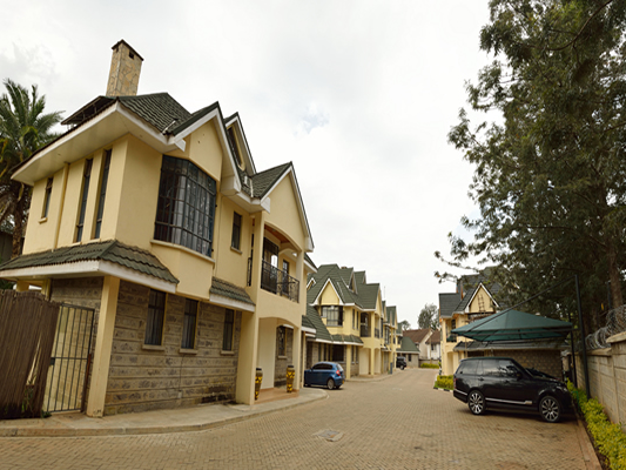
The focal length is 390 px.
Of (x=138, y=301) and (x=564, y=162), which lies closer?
(x=138, y=301)

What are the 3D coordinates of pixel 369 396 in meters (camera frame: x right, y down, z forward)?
(2.85, 8.25, 20.22)

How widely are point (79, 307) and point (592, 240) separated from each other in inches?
605

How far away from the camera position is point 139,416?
9128mm

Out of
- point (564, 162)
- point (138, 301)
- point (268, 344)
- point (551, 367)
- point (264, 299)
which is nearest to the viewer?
point (138, 301)

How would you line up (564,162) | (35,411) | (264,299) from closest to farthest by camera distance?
1. (35,411)
2. (564,162)
3. (264,299)

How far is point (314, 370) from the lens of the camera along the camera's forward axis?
2464 centimetres

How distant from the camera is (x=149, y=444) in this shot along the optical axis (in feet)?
24.5

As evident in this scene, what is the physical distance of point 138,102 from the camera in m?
10.9

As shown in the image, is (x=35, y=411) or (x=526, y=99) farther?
(x=526, y=99)

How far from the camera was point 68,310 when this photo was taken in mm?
8744

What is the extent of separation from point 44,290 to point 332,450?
904cm

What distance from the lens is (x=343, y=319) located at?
36.4 meters

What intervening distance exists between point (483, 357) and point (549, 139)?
8303 mm

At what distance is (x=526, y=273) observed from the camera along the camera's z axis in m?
17.0

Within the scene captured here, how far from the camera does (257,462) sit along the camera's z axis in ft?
23.3

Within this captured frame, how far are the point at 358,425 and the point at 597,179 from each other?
10664mm

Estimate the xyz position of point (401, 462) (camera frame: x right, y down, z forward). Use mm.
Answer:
(1662, 4321, 7550)

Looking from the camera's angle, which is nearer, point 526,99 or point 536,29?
point 536,29

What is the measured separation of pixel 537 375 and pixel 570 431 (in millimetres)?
2303

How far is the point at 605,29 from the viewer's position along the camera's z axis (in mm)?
7549

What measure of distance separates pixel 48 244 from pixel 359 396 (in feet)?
50.9

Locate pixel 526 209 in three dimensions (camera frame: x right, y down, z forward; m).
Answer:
(7.08, -0.84, 13.36)
